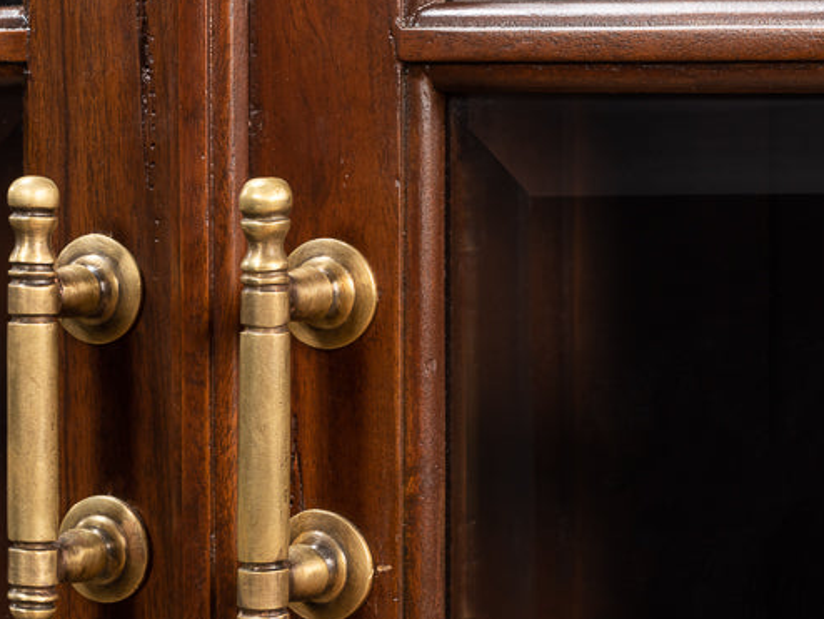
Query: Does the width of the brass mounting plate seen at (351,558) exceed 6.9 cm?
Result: no
